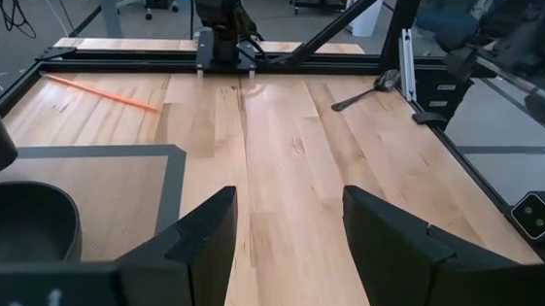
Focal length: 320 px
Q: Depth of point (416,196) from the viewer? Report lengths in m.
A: 0.441 metres
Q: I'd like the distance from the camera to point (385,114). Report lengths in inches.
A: 23.6 inches
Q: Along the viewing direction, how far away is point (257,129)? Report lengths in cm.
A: 52.4 centimetres
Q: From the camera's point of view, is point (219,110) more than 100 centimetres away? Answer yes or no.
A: no
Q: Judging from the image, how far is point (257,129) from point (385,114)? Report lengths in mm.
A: 252 millimetres
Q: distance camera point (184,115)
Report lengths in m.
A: 0.536 metres
